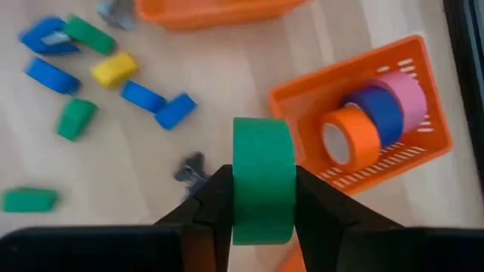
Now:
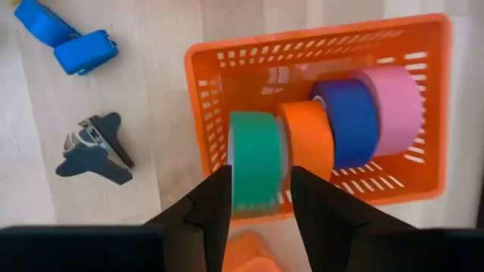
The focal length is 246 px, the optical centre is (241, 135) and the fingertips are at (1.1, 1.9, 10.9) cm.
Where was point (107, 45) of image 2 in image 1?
[192, 102]
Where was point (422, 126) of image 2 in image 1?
[426, 106]
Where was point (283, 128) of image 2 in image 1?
[340, 130]
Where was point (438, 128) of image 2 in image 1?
[436, 105]
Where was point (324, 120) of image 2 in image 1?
[365, 118]
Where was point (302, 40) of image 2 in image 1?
[331, 71]
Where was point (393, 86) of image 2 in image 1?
[404, 85]
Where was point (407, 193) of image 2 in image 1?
[430, 153]
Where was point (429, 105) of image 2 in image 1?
[425, 92]
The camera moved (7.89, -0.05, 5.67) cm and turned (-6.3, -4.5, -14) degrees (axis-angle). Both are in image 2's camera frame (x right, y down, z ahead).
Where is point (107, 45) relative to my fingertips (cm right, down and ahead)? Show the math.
In image 1: (192, 102)
Lens distortion: small
Without the rotation = (192, 102) rotated by (6.3, 4.5, 14) degrees = (224, 66)
Disparity in x = 224 - 107 = 117 px
Pixels from centre = 224 - 241 = -17 px
Depth = (focal length * move right - pixels from centre * move ahead) / disparity = (246 * 7.89 - (-17) * 5.67) / 117 = (1940.94 - (-96.39)) / 117 = 2037.33 / 117 = 17.4 cm
Right of the camera = (x - centre x) * depth / focal length = (107 - 241) * 17.4 / 246 = -9.5 cm
Down from the camera = (y - centre y) * depth / focal length = (45 - 135) * 17.4 / 246 = -6.4 cm
Offset = (right, down, depth) - fingertips = (-9.5, -6.4, 17.4) - (1.1, 1.9, 10.9) = (-10.6, -8.3, 6.5) cm
If I closed now, would that point be between the fingertips? no
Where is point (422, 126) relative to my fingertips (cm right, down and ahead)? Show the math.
In image 1: (426, 106)
Lens distortion: small
Without the rotation = (426, 106) rotated by (6.3, 4.5, 14) degrees = (465, 128)
Disparity in x = 465 - 422 = 43 px
Pixels from centre = 465 - 241 = 224 px
Depth = (focal length * move right - pixels from centre * move ahead) / disparity = (246 * 7.89 - 224 * 5.67) / 43 = (1940.94 - 1270.08) / 43 = 670.86 / 43 = 15.6 cm
Right of the camera = (x - centre x) * depth / focal length = (422 - 241) * 15.6 / 246 = 11.5 cm
Down from the camera = (y - centre y) * depth / focal length = (126 - 135) * 15.6 / 246 = -0.6 cm
Offset = (right, down, depth) - fingertips = (11.5, -0.6, 15.6) - (1.1, 1.9, 10.9) = (10.4, -2.5, 4.7) cm
If I closed now, would that point be between the fingertips? no
